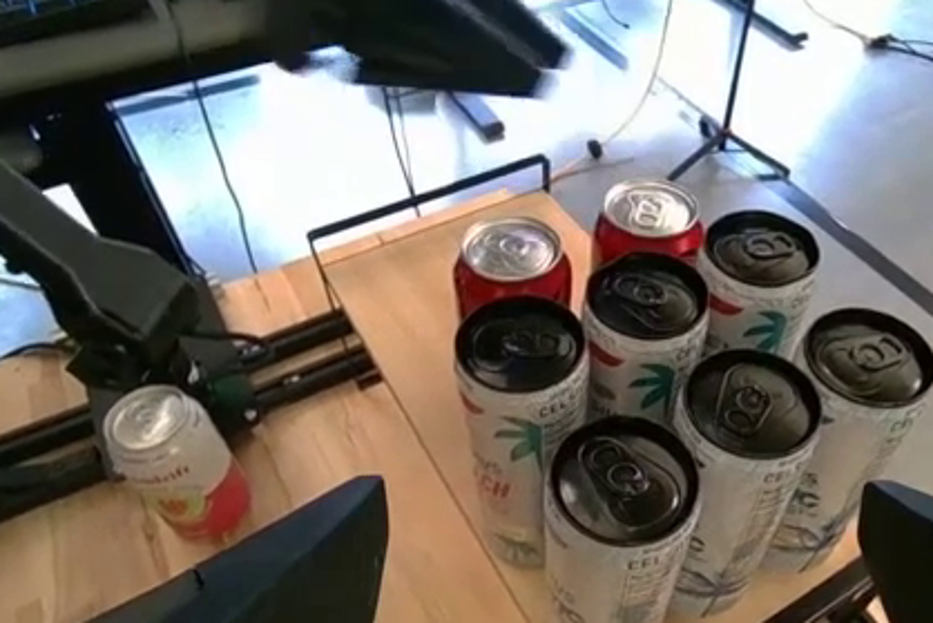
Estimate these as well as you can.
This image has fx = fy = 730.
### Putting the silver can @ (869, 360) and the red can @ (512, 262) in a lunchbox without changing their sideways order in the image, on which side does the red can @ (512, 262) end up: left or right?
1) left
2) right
1

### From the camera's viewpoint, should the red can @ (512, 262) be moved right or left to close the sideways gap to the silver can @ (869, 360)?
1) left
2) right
2

